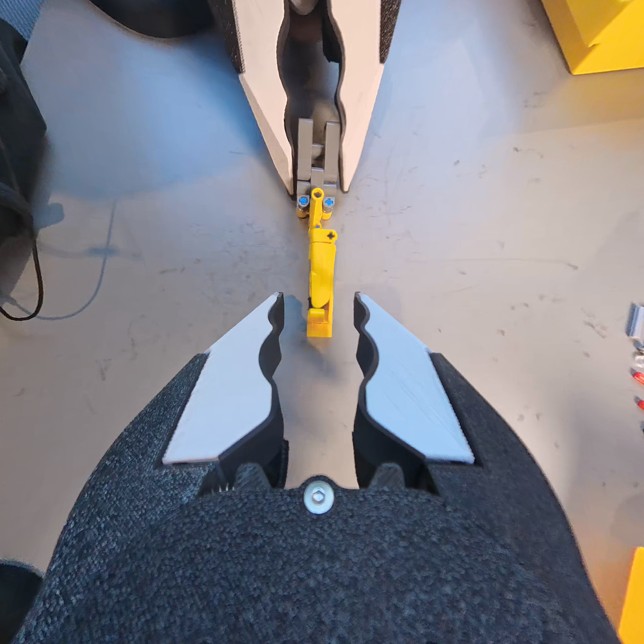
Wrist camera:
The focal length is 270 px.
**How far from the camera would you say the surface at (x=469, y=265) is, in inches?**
7

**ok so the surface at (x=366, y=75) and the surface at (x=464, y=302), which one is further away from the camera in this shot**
surface at (x=464, y=302)

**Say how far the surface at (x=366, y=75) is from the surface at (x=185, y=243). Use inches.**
6

